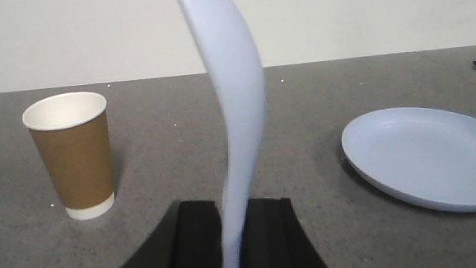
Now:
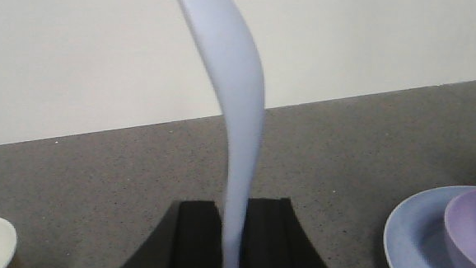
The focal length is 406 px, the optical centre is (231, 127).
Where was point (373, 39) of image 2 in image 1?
[361, 10]
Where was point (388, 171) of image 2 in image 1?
[360, 105]
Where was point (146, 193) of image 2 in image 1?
[175, 115]
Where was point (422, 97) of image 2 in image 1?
[402, 59]
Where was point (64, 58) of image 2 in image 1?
[116, 19]
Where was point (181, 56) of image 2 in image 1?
hidden
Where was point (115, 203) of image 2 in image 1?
[153, 120]
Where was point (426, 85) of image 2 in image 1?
[408, 51]
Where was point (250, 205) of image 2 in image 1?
on the gripper
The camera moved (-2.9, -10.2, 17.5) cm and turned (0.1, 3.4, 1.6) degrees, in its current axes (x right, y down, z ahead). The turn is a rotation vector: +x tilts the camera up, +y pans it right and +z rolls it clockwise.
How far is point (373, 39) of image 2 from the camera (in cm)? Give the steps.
Same point in image 1: (361, 10)
Lens distortion: small
Corrected for the turn = (361, 10) rotated by (-0.1, -3.4, -1.6) degrees = (332, 10)
Parallax in x = 332 - 373 = -41 px
Pixels from centre = 332 - 231 = 101 px
Depth = (focal length * move right - pixels from centre * move ahead) / parallax = (406 * (-2.9) - 101 * 17.5) / (-41) = (-1177.4 - 1767.5) / (-41) = -2944.9 / (-41) = 71.8 cm
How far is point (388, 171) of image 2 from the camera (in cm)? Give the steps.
Same point in image 1: (360, 105)
Lens distortion: small
Corrected for the turn = (360, 105) rotated by (-0.1, -3.4, -1.6) degrees = (333, 103)
Parallax in y = 103 - 171 = -68 px
Pixels from centre = 103 - 127 = -24 px
Depth = (focal length * move down - pixels from centre * move ahead) / parallax = (406 * (-10.2) - (-24) * 17.5) / (-68) = (-4141.2 - (-420)) / (-68) = -3721.2 / (-68) = 54.7 cm
